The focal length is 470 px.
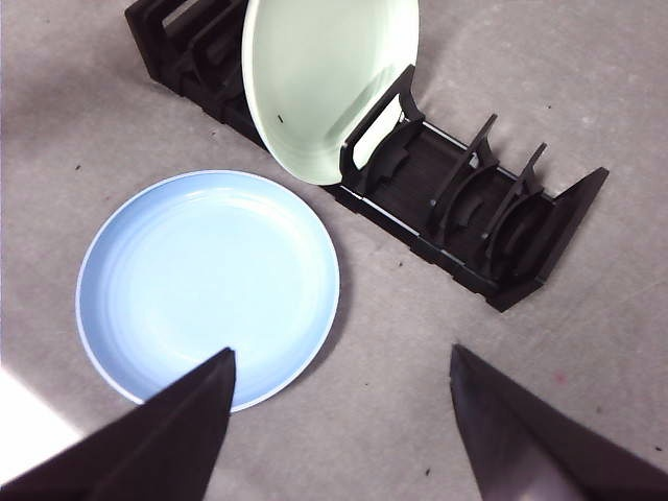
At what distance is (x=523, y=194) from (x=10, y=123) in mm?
475

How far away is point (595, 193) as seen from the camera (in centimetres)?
36.4

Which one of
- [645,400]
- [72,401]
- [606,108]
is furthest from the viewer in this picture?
[606,108]

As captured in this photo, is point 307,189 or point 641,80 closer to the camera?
point 307,189

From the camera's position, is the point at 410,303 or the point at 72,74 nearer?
the point at 410,303

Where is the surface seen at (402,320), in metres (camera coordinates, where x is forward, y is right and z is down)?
(0.396, 0.051, 0.061)

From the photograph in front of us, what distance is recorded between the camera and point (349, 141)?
1.214ft

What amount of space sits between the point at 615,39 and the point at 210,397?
613 millimetres

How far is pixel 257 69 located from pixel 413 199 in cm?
18.6

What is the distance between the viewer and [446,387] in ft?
1.241

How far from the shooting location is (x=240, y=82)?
43.8cm

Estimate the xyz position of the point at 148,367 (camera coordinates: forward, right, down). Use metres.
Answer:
(0.358, -0.147, 0.090)

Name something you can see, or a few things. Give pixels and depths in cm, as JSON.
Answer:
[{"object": "tabletop", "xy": [626, 137], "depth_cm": 48.5}]

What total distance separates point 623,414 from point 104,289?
0.426 m

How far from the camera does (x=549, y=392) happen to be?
0.383 meters

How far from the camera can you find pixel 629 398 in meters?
0.385

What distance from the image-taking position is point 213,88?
42.8 centimetres

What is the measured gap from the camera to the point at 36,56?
0.466 m
